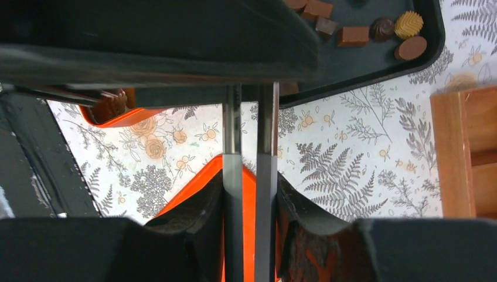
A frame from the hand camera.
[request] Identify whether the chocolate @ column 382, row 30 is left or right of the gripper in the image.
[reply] right
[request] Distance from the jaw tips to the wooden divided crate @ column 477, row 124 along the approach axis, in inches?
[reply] roughly 5.7in
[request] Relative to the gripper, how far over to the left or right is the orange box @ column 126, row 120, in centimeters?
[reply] left by 15.1cm
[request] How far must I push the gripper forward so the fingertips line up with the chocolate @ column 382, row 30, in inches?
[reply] roughly 8.7in
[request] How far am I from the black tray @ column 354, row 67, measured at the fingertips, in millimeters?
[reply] roughly 253mm
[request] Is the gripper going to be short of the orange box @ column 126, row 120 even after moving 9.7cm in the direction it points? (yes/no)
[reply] yes
